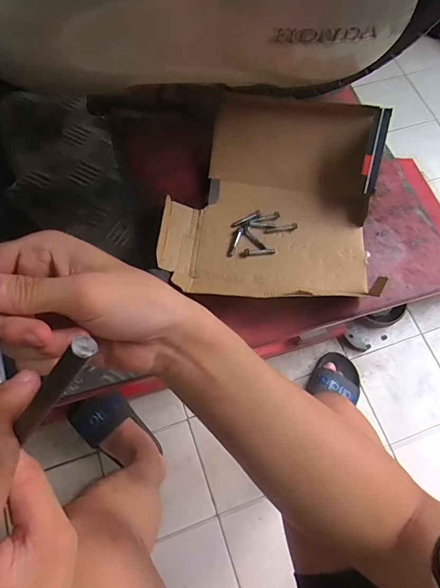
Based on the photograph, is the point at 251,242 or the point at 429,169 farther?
the point at 429,169

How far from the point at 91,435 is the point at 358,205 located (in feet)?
2.058

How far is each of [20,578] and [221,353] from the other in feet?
0.482

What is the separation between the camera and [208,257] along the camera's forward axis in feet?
1.689

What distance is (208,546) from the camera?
0.792 metres

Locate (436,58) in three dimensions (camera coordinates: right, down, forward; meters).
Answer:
(0.668, -0.728, 1.264)

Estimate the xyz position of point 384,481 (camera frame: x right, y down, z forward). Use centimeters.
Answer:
(12.1, 13.7, 30.1)

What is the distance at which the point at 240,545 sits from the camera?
0.792 metres

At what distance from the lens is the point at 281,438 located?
27.6 centimetres

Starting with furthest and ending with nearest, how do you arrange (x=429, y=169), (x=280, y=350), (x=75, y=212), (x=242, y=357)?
1. (x=429, y=169)
2. (x=280, y=350)
3. (x=75, y=212)
4. (x=242, y=357)

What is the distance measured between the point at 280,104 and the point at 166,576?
0.818 metres

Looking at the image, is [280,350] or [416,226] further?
[280,350]

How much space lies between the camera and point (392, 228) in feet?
1.783

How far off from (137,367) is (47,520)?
94 mm

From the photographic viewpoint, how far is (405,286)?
0.509m

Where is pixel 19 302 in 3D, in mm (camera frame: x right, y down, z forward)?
(-99, 4, 202)

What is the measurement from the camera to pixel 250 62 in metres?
0.314

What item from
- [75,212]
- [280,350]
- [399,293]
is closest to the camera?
[399,293]

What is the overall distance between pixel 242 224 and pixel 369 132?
0.187 metres

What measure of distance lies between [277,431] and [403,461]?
74.1 cm

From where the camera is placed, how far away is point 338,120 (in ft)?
1.649

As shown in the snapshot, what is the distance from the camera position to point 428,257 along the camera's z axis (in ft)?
1.724

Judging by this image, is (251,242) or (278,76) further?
(251,242)
